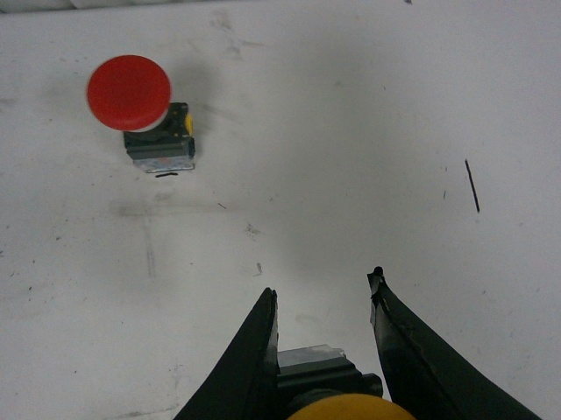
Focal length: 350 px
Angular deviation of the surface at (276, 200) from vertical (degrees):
90
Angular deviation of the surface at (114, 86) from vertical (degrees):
85
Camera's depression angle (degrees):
77
